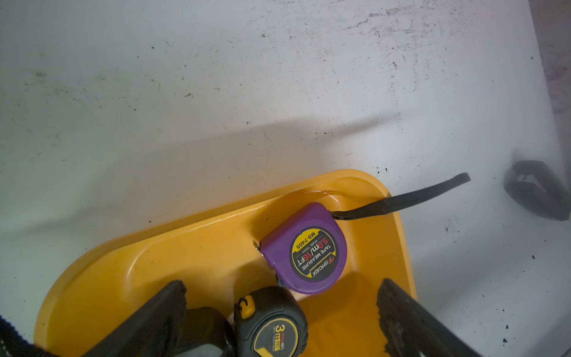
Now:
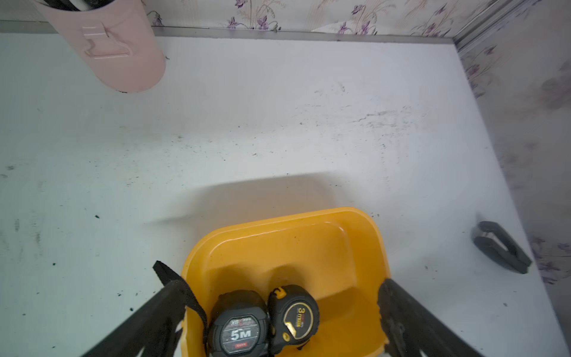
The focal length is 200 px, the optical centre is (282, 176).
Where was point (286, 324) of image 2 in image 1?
[258, 351]
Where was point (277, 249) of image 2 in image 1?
[241, 239]
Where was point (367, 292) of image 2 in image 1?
[371, 278]
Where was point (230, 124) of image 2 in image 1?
[135, 44]
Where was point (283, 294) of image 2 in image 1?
[251, 310]
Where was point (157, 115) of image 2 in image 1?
out of view
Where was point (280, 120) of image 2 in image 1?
[227, 31]
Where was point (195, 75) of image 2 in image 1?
out of view
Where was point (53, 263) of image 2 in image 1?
out of view
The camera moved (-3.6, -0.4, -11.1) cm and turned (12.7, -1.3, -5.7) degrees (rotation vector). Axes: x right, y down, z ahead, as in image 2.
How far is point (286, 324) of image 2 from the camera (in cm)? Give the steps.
In image 1: (258, 351)
Lens distortion: small, but non-square pixels can throw off triangulation
Depth by eye ≈ 23.9 cm
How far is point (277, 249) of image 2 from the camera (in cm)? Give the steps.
In image 1: (241, 239)
Lens distortion: small
Without the rotation = (241, 239) rotated by (-12.7, 1.3, 5.7) degrees = (233, 287)
Disparity in x = 233 - 277 = -44 px
Pixels from centre = 233 - 282 = -49 px
Depth = (focal length × move right - pixels from centre × move ahead) / disparity = (200 × (-3.6) - (-49) × (-11.1)) / (-44) = (-720 - 543.9) / (-44) = -1263.9 / (-44) = 28.7 cm
